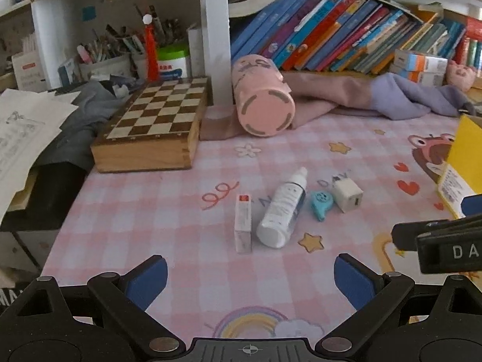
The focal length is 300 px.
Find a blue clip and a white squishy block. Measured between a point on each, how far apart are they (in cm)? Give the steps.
Blue clip: pixel (321, 200), depth ≈ 33.2 cm
White squishy block: pixel (345, 191), depth ≈ 32.5 cm
Gap in the image plane ≈ 2.9 cm
Depth gap = 33.2 - 32.5 = 0.7 cm
Total distance = √(gap in the image plane² + depth gap²) = √(2.9² + 0.7²) = 3.0 cm
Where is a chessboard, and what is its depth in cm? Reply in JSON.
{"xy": [152, 133], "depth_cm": 38.8}
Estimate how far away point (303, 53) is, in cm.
61.4
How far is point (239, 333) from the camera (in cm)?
22.3
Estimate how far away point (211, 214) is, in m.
0.336
